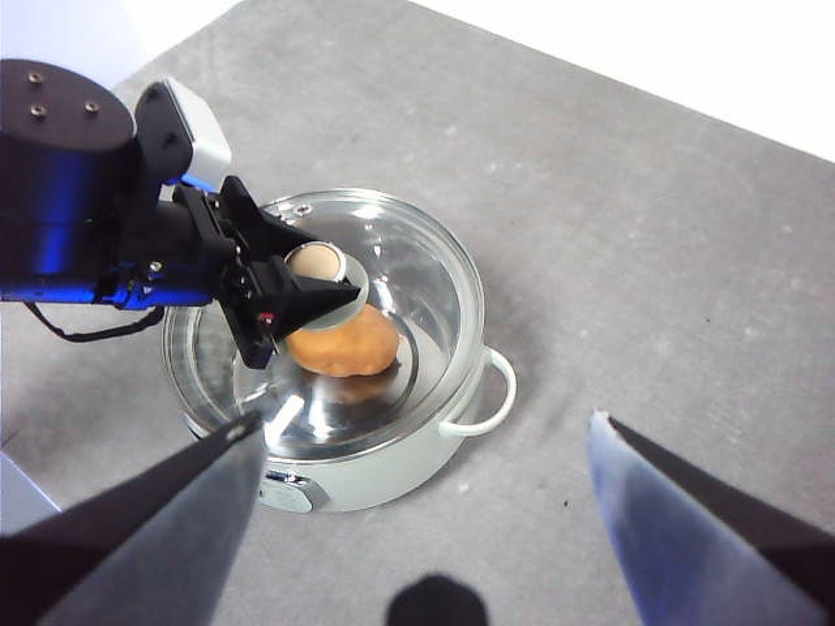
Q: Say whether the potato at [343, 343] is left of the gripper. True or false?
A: true
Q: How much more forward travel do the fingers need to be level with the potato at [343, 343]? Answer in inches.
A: 12.2
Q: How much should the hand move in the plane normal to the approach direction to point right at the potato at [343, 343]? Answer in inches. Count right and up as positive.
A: [-2.6, -4.7]
